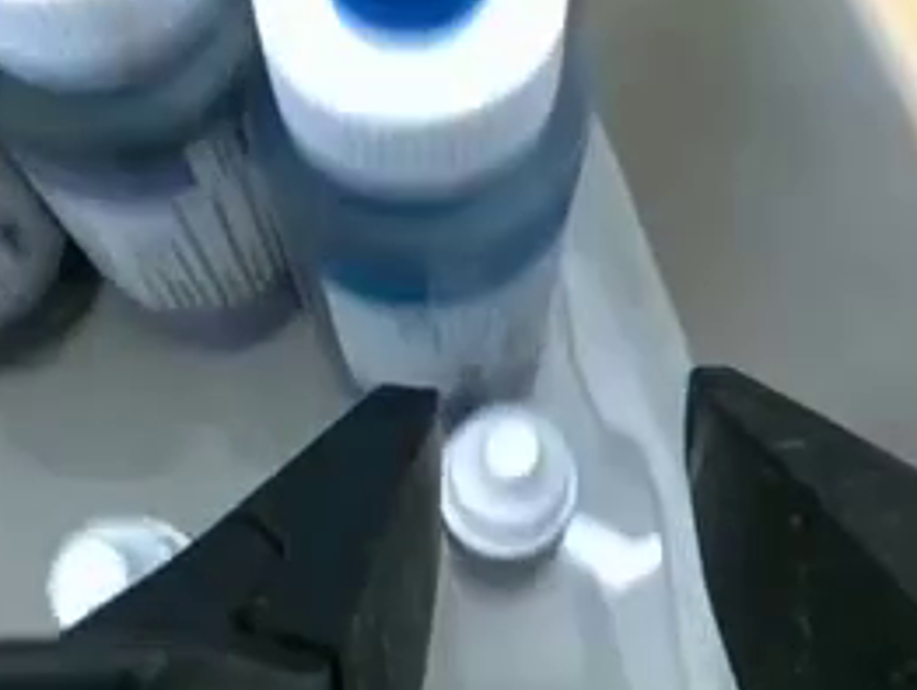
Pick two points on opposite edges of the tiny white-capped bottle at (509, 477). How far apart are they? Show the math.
True size ~ 1.9 cm
Opposite edges: (509, 408), (509, 565)
Apparent size = 565 - 408 = 157 px
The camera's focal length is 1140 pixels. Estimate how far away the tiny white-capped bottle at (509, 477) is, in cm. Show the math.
Depth = focal length * true size / apparent size = 1140 * 1.9 / 157 = 13.8 cm
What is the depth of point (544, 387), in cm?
18.0
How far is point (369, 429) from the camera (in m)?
0.090
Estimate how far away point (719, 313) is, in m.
0.172
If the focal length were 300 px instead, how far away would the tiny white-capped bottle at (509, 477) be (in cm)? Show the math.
Depth = focal length * true size / apparent size = 300 * 1.9 / 157 = 3.6 cm
